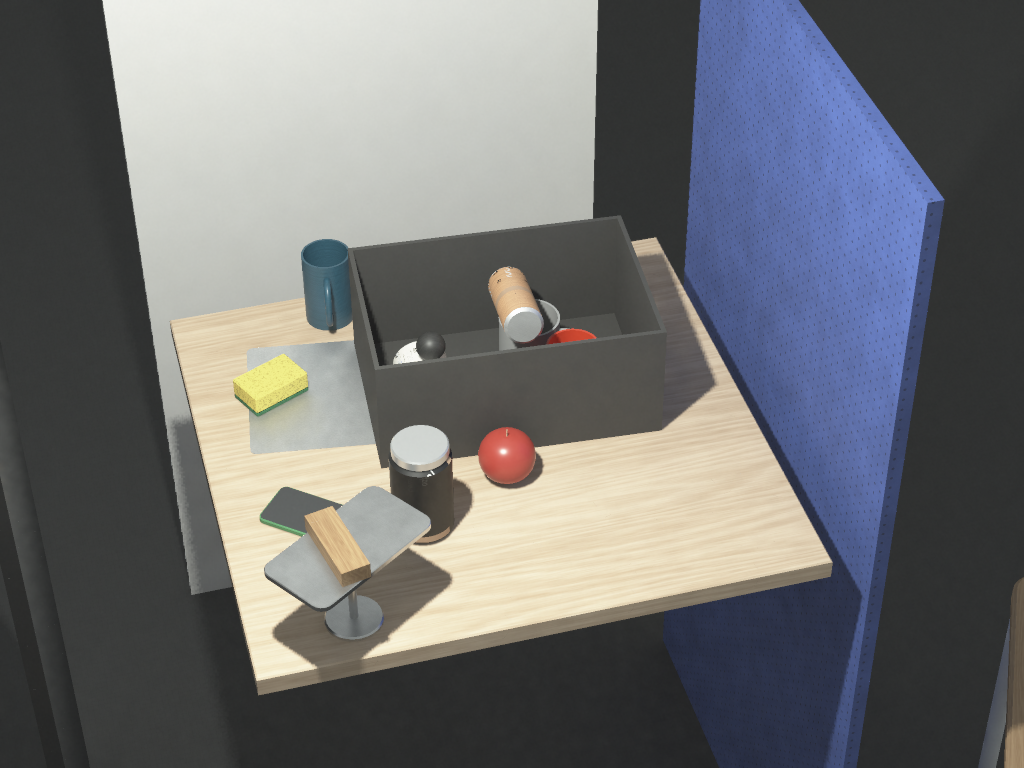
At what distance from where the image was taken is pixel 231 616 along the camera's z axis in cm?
384.6

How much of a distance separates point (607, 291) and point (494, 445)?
0.379 m

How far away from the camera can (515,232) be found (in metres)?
2.915

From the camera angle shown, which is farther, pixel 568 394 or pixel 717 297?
pixel 717 297

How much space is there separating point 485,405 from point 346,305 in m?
0.342

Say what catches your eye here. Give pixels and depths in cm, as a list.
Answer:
- mug [326, 284]: 294.6 cm
- sponge [270, 385]: 288.1 cm

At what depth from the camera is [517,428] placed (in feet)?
9.197

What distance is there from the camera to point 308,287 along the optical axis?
2.984 metres

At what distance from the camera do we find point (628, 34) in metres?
5.348

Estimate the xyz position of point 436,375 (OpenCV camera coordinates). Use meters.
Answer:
(-0.096, -0.011, 2.717)

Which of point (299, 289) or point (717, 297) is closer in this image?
point (717, 297)

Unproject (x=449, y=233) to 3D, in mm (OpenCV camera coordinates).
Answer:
(-103, -249, 3518)

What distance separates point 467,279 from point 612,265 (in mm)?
206

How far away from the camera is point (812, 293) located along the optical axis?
8.924 feet

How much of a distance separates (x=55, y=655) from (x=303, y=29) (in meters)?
0.999

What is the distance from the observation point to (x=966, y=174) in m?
4.878

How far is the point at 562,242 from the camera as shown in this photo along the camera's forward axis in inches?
115.82

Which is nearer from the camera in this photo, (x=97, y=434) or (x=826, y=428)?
(x=826, y=428)
